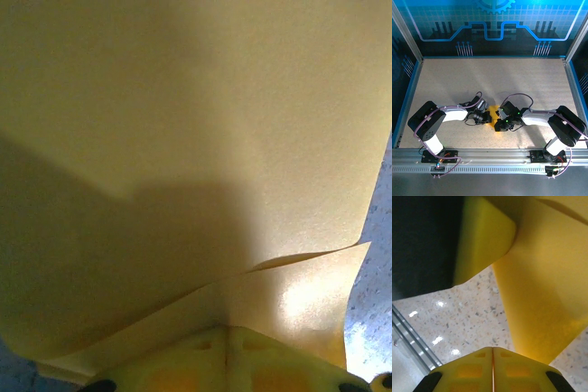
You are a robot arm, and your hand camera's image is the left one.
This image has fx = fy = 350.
pointing at the paper seen at (x=184, y=118): required horizontal and vertical move
Give it in cm. Number only. Use signs: + is right and up.
-0.8, +5.9

What's the depth to the paper seen at (x=184, y=118)? Give it in cm. Number only.
6.6

